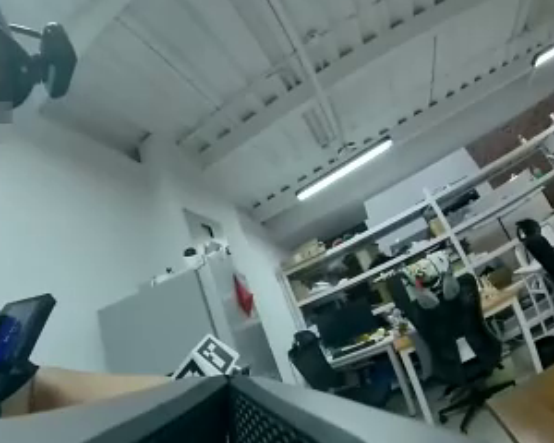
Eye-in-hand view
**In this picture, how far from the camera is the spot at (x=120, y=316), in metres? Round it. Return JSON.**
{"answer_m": 0.93}

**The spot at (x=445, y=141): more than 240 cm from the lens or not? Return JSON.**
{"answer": true}

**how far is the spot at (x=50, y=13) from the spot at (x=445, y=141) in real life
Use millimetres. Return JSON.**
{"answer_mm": 4132}

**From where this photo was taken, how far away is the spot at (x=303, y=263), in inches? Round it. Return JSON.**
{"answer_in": 128}

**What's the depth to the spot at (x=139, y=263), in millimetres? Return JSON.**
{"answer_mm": 1463}

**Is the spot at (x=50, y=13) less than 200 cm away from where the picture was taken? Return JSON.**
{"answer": true}

